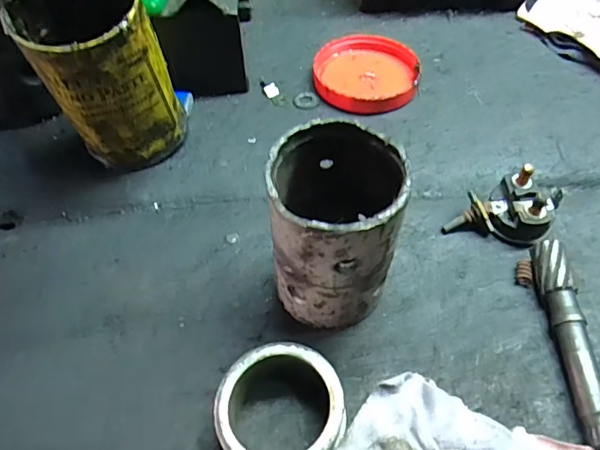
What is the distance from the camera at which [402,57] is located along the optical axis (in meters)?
0.432

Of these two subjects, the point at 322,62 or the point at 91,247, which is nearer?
the point at 91,247

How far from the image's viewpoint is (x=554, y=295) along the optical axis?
285mm

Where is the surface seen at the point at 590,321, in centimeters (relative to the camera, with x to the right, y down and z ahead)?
(17.6, 5.9, 28.9)

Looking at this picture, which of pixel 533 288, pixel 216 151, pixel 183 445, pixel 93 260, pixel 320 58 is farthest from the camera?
pixel 320 58

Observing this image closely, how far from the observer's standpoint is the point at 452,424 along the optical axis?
0.246m

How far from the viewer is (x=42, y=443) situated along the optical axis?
27.0cm

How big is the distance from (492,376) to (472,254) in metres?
0.082

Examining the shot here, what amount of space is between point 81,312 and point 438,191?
0.819 feet

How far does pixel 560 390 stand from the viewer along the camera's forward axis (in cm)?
26.7

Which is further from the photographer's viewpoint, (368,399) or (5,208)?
(5,208)

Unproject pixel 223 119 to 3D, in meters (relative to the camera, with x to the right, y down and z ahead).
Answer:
(-0.060, -0.085, 0.403)

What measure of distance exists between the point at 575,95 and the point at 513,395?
28.1cm

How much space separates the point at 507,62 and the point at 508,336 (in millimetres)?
274

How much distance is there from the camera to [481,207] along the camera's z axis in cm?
32.2

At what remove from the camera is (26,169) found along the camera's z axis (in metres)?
0.379

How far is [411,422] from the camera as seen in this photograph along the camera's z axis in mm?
257

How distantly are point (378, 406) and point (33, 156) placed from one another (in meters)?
0.307

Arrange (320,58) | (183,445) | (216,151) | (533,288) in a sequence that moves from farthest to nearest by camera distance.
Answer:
(320,58) → (216,151) → (533,288) → (183,445)

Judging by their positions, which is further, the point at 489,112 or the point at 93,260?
the point at 489,112

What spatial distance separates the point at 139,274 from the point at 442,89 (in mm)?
287

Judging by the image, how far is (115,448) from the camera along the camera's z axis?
0.266 metres

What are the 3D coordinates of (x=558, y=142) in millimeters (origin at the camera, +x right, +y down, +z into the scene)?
(204, -65, 378)
